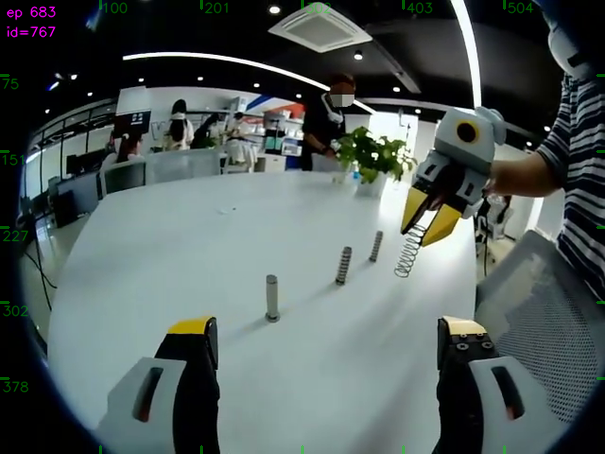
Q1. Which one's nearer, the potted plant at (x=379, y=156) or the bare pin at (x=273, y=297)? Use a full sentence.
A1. Between the potted plant at (x=379, y=156) and the bare pin at (x=273, y=297), the one closer to the camera is the bare pin.

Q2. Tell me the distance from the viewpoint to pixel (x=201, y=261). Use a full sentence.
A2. The distance from the camera to pixel (x=201, y=261) is 280 mm.

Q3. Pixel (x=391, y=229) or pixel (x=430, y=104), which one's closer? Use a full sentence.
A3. Of pixel (x=430, y=104) and pixel (x=391, y=229), nearest the camera position is pixel (x=391, y=229).

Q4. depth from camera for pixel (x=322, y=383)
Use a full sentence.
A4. The depth of pixel (x=322, y=383) is 142 mm.

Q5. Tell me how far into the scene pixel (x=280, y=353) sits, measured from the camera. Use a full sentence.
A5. The range from the camera to pixel (x=280, y=353) is 167 mm.

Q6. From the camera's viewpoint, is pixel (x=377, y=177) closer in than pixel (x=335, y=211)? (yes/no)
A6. No

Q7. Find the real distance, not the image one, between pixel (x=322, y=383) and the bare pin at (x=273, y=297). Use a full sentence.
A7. The real-world distance between pixel (x=322, y=383) and the bare pin at (x=273, y=297) is approximately 99 mm.

